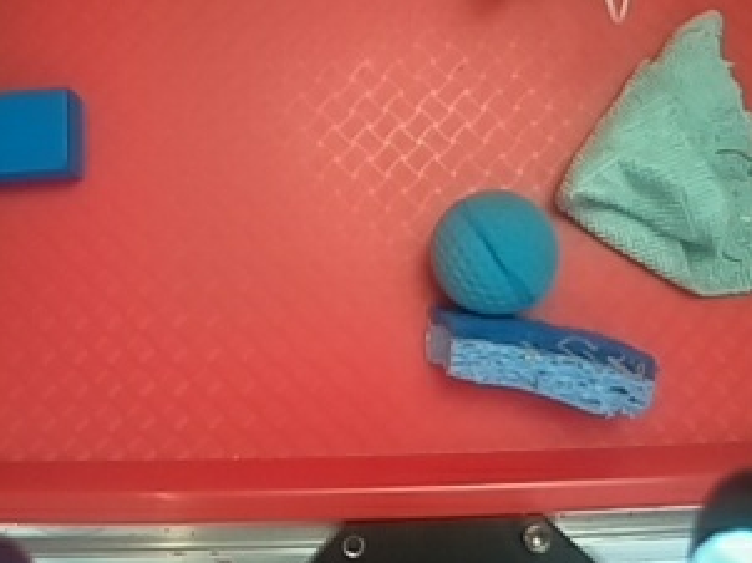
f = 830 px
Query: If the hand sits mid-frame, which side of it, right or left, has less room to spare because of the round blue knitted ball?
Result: right
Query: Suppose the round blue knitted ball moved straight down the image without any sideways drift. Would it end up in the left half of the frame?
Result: no
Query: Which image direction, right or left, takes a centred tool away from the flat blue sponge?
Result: left
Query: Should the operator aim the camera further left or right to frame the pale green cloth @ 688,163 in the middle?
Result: right
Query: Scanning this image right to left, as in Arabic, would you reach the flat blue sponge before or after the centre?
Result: before
